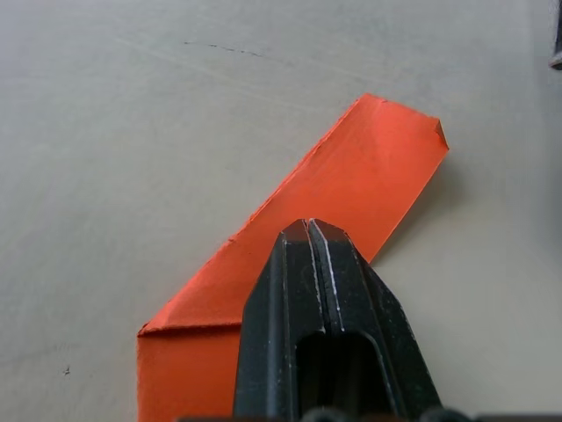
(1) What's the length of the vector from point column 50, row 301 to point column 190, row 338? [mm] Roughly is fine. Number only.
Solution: 39
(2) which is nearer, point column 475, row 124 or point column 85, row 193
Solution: point column 85, row 193
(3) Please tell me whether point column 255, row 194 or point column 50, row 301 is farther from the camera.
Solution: point column 255, row 194
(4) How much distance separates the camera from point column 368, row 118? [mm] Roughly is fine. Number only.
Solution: 124
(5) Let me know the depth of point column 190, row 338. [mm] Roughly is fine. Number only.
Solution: 82
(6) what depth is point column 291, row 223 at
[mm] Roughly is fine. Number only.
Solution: 101
